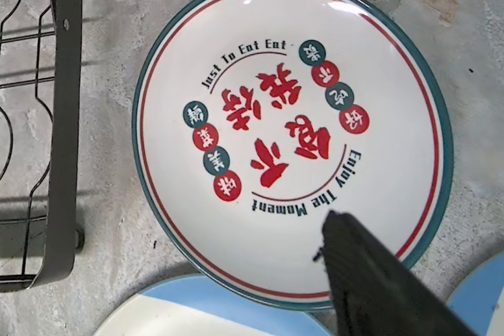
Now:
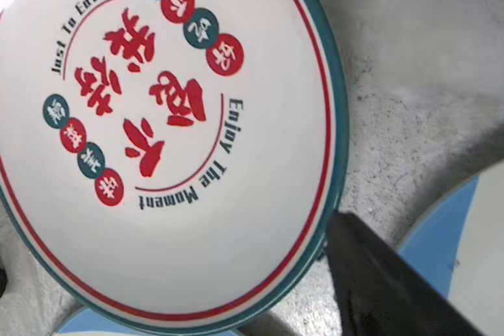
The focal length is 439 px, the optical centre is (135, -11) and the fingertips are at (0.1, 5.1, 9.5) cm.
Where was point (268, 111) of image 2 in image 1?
[382, 167]
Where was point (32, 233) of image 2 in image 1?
[157, 200]
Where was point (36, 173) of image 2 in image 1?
[163, 156]
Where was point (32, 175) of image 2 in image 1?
[159, 156]
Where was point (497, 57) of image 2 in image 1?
out of view
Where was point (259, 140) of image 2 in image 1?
[368, 185]
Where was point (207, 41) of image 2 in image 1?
[342, 106]
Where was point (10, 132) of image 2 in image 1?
[151, 116]
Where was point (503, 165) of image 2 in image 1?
out of view
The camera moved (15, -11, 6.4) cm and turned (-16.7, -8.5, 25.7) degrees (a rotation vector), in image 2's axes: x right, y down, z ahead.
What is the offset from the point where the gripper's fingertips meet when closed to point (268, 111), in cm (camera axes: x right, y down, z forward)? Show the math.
Match in image 1: (382, 167)
Lens distortion: small
Without the rotation = (382, 167) rotated by (16.7, 8.5, -25.7) degrees = (493, -100)
Shift in x = 493 - 268 = 225 px
Pixels from centre = 493 - 135 = 358 px
Depth = (focal length · move right - pixels from centre · move ahead) / shift = (439 · 15 - 358 · 6.4) / 225 = (6585 - 2291.2) / 225 = 4293.8 / 225 = 19.1 cm
Right of the camera ≈ 5.8 cm
Down from the camera ≈ 5.0 cm
From the fingertips = (right, down, depth) - fingertips = (5.8, 5.0, 19.1) - (0.1, 5.1, 9.5) = (5.7, -0.1, 9.6) cm
If I closed now, would that point be between the fingertips? no
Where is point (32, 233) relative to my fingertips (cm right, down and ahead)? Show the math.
Match in image 1: (157, 200)
Lens distortion: small
Without the rotation = (157, 200) rotated by (16.7, 8.5, -25.7) degrees = (275, 24)
Shift in x = 275 - 32 = 243 px
Pixels from centre = 275 - 135 = 140 px
Depth = (focal length · move right - pixels from centre · move ahead) / shift = (439 · 15 - 140 · 6.4) / 243 = (6585 - 896) / 243 = 5689 / 243 = 23.4 cm
Right of the camera ≈ -5.6 cm
Down from the camera ≈ 12.2 cm
From the fingertips = (right, down, depth) - fingertips = (-5.6, 12.2, 23.4) - (0.1, 5.1, 9.5) = (-5.7, 7.1, 13.9) cm
If I closed now, would that point be between the fingertips? no
